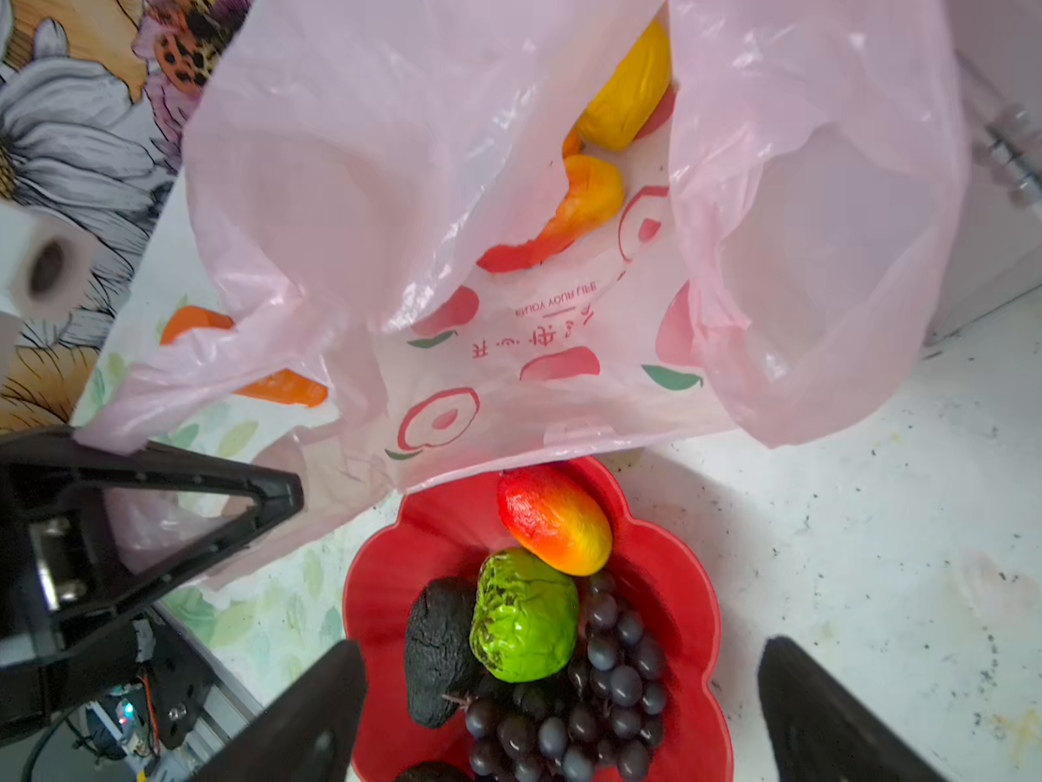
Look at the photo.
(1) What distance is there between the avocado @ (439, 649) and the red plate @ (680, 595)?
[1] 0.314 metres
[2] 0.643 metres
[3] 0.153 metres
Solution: [3]
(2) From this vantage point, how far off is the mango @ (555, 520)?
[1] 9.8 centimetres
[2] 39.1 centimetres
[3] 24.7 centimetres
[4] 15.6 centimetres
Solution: [3]
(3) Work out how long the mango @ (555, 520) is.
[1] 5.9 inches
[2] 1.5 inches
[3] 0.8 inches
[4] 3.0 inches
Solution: [4]
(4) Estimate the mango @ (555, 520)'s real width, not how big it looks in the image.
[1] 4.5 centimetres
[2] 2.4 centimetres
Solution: [1]
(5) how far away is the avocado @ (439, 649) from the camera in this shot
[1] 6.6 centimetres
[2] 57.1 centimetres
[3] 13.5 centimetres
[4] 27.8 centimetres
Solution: [4]
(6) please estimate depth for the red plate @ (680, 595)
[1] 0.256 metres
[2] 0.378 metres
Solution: [1]
